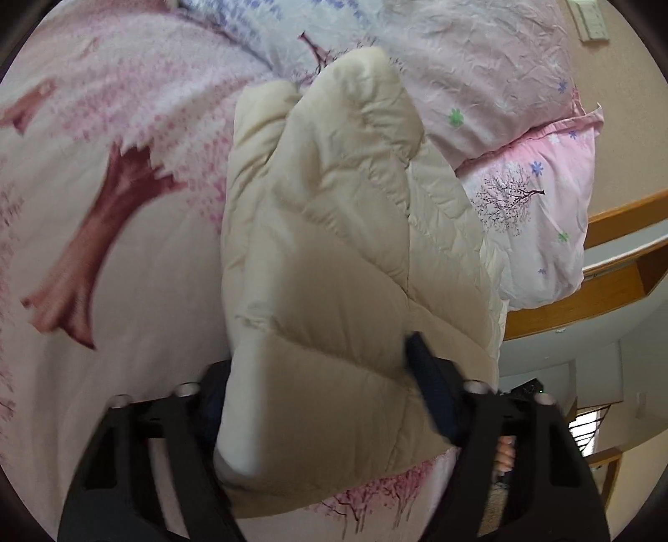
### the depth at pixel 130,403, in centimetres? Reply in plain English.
The depth is 6.0 cm.

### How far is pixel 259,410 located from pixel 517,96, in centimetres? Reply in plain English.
About 37.1 cm apart.

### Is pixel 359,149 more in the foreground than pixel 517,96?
yes

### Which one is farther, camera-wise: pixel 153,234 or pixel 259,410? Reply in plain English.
Pixel 153,234, I'd say.

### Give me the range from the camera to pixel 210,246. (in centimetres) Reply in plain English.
I'd estimate 11.5 cm.

